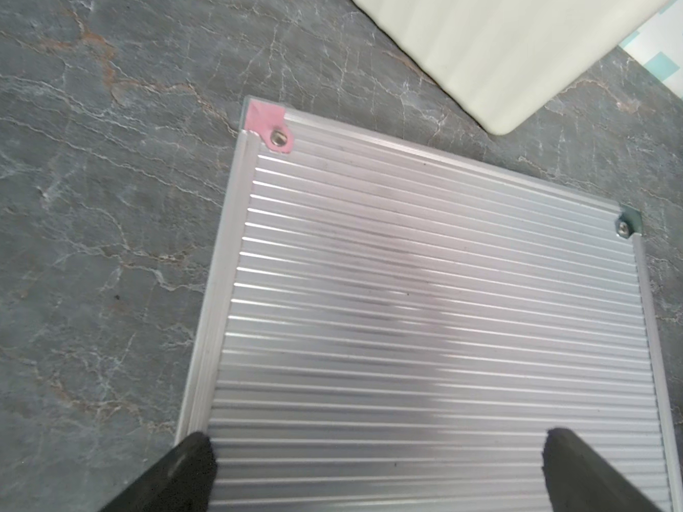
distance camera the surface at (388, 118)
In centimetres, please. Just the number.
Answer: 23
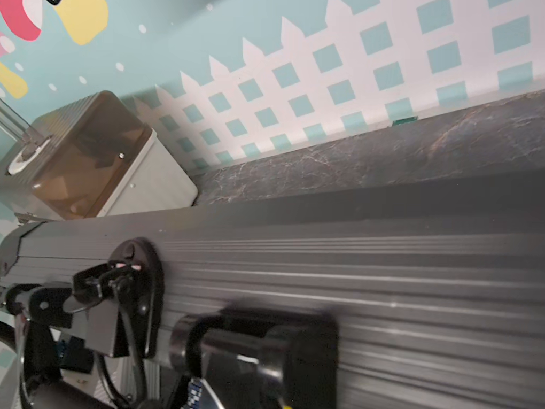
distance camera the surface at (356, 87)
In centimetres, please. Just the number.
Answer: 50
